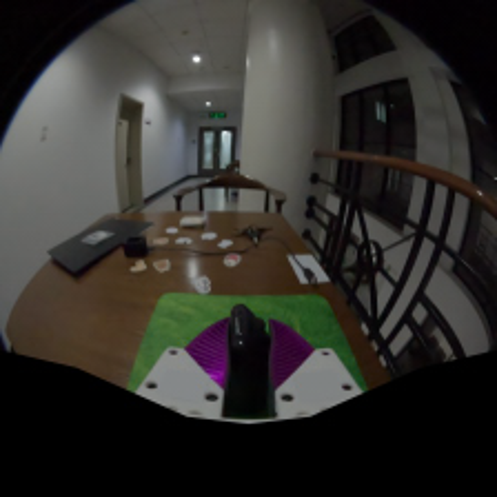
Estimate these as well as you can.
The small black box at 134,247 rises 30 millimeters from the table.
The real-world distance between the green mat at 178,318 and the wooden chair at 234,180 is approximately 1125 millimeters.
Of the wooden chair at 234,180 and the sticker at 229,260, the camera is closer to the sticker.
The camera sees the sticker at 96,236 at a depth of 418 millimeters.
